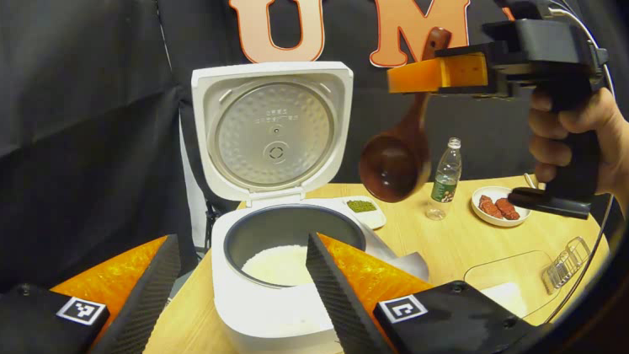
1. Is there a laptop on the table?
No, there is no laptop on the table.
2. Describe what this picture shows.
A hand-held gripper holds a brown wooden ladle near an open white rice cooker on a wooden table, with a bottle and dishes of food behind it and another gripper's jaws in the foreground.
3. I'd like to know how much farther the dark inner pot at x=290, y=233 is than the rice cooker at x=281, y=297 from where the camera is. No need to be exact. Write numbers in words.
Twenty-two centimetres
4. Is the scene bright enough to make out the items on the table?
Yes, the table and the items on it are lit well enough to see clearly.
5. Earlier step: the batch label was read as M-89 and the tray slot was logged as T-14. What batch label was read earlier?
M-89
